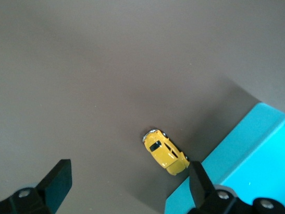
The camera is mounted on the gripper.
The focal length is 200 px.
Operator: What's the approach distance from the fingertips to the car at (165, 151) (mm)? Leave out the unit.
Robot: 215
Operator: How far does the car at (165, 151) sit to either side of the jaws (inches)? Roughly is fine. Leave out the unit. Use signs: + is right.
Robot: 2
